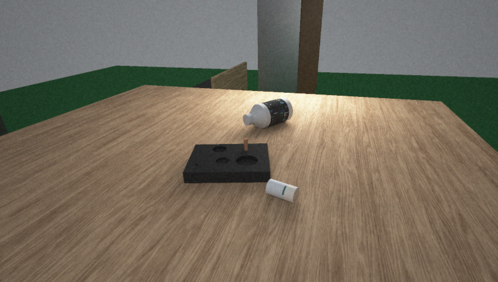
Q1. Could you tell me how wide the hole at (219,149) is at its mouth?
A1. about 30mm

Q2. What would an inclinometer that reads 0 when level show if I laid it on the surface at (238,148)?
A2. about 0 deg

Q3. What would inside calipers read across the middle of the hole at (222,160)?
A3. about 26mm

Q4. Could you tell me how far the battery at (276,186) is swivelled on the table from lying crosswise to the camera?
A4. about 33 deg

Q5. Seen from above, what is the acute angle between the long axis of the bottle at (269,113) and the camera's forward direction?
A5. about 53 deg

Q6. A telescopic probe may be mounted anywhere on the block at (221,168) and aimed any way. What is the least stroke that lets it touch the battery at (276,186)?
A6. about 21mm

